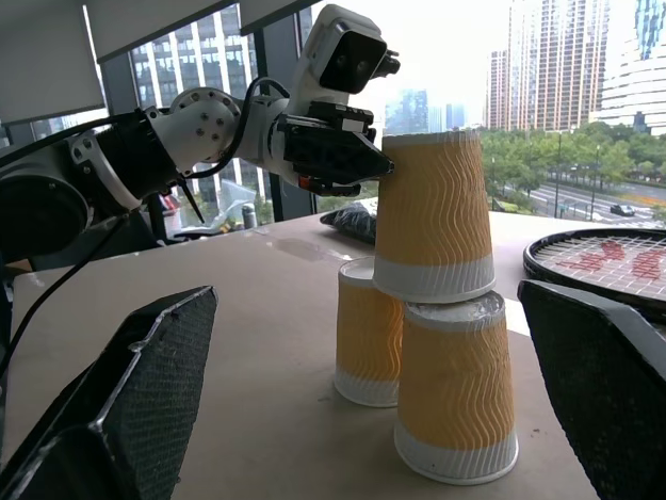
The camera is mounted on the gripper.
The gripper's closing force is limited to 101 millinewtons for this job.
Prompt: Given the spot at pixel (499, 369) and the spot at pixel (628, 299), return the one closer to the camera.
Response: Pretty sure it's the spot at pixel (499, 369).

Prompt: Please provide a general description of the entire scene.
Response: A white and black robot arm reaches over a table and holds the uppermost of three upside-down, tan and white paper cups. Two dark gripper fingers frame the view in the foreground, and a racket lies on the right side of the table. Large windows behind the table look out on trees, a road and tall buildings.

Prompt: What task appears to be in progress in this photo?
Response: A robot arm appears to be stacking or unstacking paper cups on a table.

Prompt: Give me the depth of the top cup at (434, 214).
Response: Around 8 inches.

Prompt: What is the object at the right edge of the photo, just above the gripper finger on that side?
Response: It is a tennis-style racket with a dark frame and red markings on its strings.

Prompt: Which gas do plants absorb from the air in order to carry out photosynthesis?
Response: Plants absorb carbon dioxide from the air for photosynthesis.

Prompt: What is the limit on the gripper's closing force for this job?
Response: The gripper's closing force is limited to 101 millinewtons.

